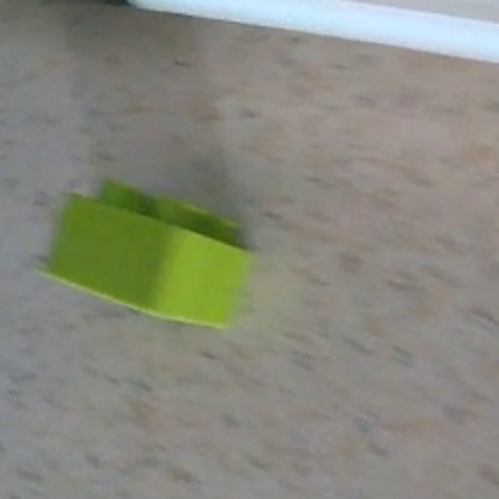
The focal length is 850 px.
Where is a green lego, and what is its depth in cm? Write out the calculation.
Position in the image: (161, 257)
Endpoints: (60, 222), (241, 283)
Size in pixels = sqrt((241 - 60)^2 + (283 - 222)^2) = 191 px
Physical size: about 4.2 cm
Distance = focal length * physical size / size in pixels = 850 * 4.2 / 191 = 18.7 cm
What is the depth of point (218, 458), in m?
0.203
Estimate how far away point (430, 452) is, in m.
0.186
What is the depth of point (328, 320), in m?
0.196
